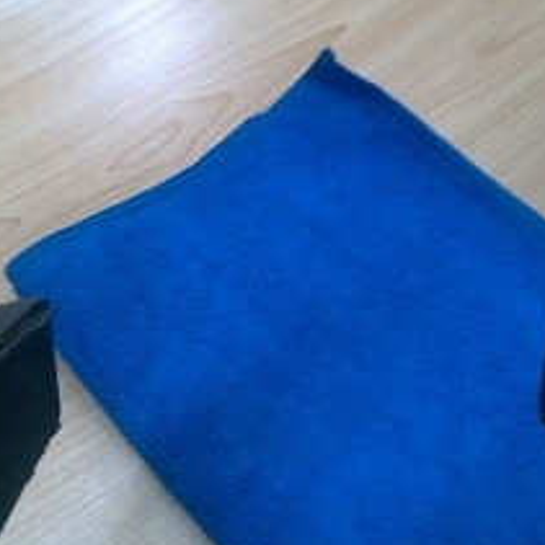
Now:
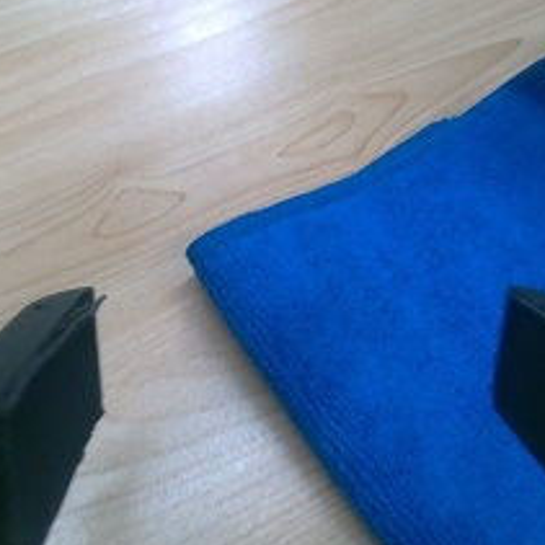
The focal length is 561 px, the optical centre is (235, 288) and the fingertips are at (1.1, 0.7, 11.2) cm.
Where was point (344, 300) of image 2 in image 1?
[152, 297]
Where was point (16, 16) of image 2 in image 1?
out of view
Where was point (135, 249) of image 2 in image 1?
out of view
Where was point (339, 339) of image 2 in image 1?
[145, 332]
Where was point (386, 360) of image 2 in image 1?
[191, 344]
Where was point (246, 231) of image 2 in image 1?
[55, 247]
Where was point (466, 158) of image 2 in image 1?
[276, 148]
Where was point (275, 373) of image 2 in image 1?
[81, 371]
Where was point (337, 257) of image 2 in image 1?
[146, 258]
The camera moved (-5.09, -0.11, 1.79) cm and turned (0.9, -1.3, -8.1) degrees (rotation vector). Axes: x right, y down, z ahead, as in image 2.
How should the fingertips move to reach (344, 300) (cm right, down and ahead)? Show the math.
Same point in image 1: (152, 297)
Lens distortion: small
Without the rotation = (152, 297) rotated by (-0.9, 1.3, 8.1) degrees = (164, 295)
Shift in x = 164 - 344 = -180 px
Pixels from centre = 164 - 235 = -71 px
Depth = (focal length * move right - pixels from centre * move ahead) / shift = (561 * (-5.09) - (-71) * 1.79) / (-180) = (-2855.49 - (-127.09)) / (-180) = -2728.4 / (-180) = 15.2 cm
Right of the camera = (x - centre x) * depth / focal length = (344 - 235) * 15.2 / 561 = 3.0 cm
Down from the camera = (y - centre y) * depth / focal length = (300 - 288) * 15.2 / 561 = 0.3 cm
Offset = (right, down, depth) - fingertips = (3.0, 0.3, 15.2) - (1.1, 0.7, 11.2) = (1.9, -0.4, 4.0) cm
If I closed now, would that point be between the fingertips? no
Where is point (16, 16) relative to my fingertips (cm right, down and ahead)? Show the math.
Same point in image 1: out of view, so can't triangulate
Depth ≈ 21.5 cm
Right of the camera = (x - centre x) * depth / focal length = (16 - 235) * 21.5 / 561 = -8.4 cm
Down from the camera = (y - centre y) * depth / focal length = (16 - 288) * 21.5 / 561 = -10.4 cm
Offset = (right, down, depth) - fingertips = (-8.4, -10.4, 21.5) - (1.1, 0.7, 11.2) = (-9.5, -11.1, 10.3) cm
If I closed now, would that point be between the fingertips? no
